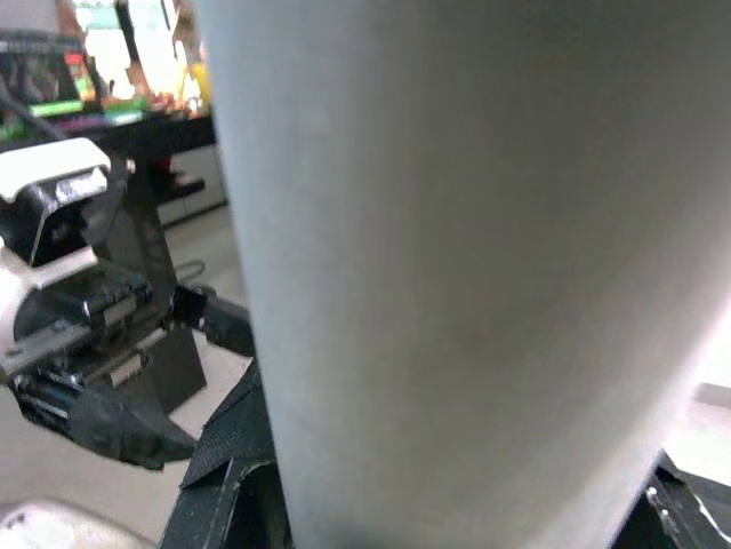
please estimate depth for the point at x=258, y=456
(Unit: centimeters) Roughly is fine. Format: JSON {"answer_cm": 6}
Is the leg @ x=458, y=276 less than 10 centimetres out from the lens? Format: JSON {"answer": true}
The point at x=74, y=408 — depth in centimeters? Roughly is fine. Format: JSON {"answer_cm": 19}
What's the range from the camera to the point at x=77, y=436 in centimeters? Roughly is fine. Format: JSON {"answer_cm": 19}
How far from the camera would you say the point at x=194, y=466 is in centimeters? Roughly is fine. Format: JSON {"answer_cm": 7}
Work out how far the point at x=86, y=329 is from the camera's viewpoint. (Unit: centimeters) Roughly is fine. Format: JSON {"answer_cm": 22}
